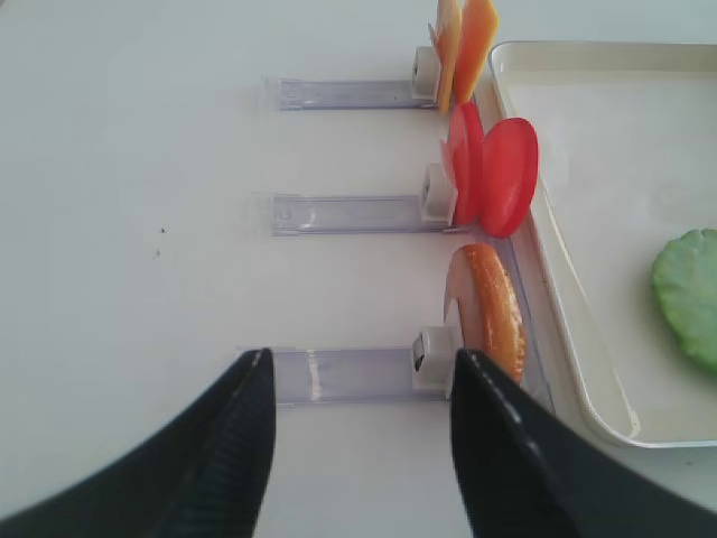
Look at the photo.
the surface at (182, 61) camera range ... 51 centimeters
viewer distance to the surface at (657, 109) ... 48 centimeters
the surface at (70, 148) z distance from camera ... 44 centimeters
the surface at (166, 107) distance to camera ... 47 centimeters
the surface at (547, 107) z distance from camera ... 48 centimeters
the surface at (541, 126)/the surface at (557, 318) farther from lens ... The surface at (541, 126)
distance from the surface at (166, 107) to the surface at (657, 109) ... 42 centimeters
